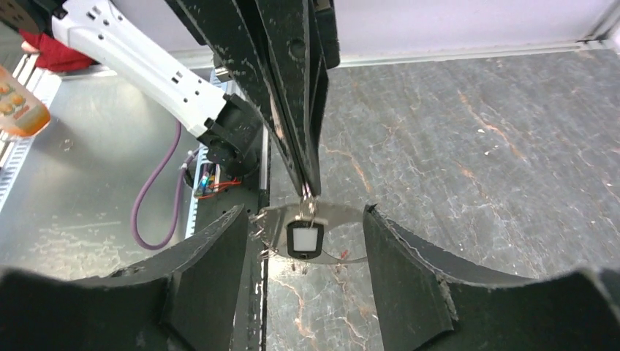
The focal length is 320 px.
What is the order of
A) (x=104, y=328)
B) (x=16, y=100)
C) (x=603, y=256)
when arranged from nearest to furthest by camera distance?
(x=104, y=328) → (x=603, y=256) → (x=16, y=100)

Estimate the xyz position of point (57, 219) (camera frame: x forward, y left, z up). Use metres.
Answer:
(0.528, 0.424, -0.073)

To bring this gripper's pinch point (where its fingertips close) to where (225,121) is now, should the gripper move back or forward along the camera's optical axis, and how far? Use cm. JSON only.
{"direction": "forward", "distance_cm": 27.6}

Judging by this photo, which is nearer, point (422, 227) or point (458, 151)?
point (422, 227)

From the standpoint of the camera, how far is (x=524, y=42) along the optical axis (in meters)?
0.711

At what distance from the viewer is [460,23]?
0.671 meters

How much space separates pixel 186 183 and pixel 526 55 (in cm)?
71.6

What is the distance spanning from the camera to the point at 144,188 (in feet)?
1.740

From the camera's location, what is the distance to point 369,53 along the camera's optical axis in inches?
27.99

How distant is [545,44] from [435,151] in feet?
1.342

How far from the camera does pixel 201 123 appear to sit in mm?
413

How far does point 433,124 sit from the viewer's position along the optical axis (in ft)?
1.890

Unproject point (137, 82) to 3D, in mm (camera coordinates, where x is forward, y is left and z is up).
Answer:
(385, 210, 116)

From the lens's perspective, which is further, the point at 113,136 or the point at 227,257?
the point at 113,136

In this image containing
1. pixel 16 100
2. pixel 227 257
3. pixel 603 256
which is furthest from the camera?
pixel 16 100

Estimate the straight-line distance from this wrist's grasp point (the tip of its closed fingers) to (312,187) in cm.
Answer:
2.9

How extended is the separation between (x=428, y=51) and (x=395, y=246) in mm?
737

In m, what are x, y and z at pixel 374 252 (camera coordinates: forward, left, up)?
(0.125, -0.026, -0.030)

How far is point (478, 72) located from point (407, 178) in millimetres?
295

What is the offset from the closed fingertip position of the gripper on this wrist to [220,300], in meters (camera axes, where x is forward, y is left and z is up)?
(-0.046, 0.027, -0.024)

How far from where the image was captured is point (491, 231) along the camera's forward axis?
476mm

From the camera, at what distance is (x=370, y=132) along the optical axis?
22.70 inches

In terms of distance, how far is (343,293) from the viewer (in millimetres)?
448

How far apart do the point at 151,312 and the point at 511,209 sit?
555mm

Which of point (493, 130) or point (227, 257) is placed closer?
point (227, 257)

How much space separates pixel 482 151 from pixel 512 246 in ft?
0.544

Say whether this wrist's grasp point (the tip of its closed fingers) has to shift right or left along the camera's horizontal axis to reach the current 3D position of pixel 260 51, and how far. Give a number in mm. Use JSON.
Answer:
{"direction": "left", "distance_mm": 20}
